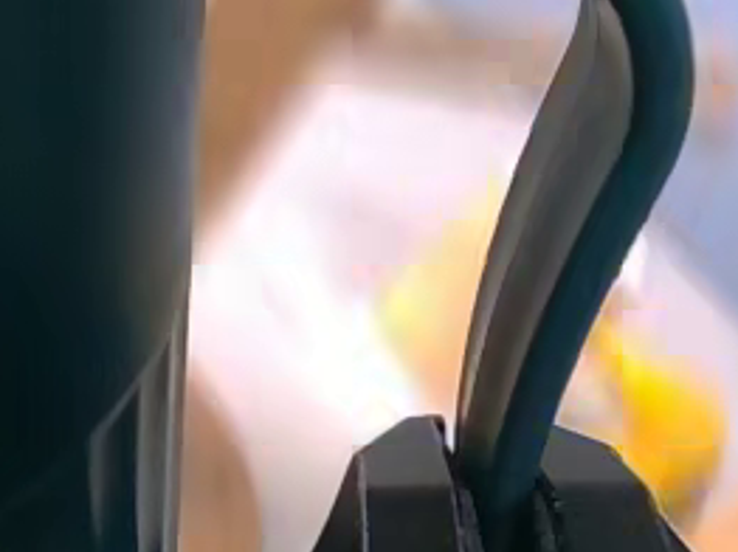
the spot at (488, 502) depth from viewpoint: 0.077 metres
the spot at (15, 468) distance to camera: 0.067 metres
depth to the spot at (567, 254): 0.069 metres
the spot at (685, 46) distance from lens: 0.064 metres
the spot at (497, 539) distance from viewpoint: 0.077 metres
